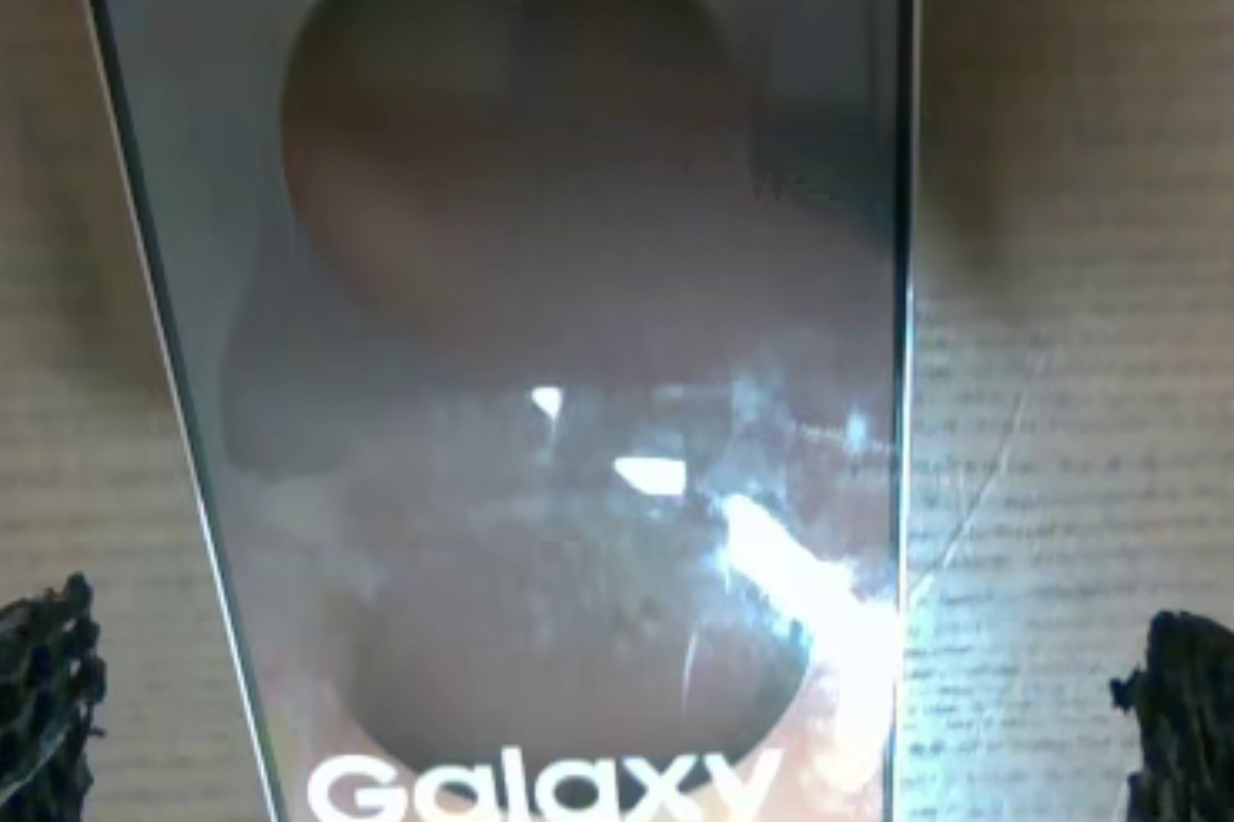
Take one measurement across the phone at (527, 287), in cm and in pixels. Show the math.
Physical span: about 7.6 cm
Edges: (155, 287), (904, 287)
Span in the image = 904 - 155 = 749 px
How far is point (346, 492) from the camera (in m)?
0.118
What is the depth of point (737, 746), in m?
0.130
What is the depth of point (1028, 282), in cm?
12.2
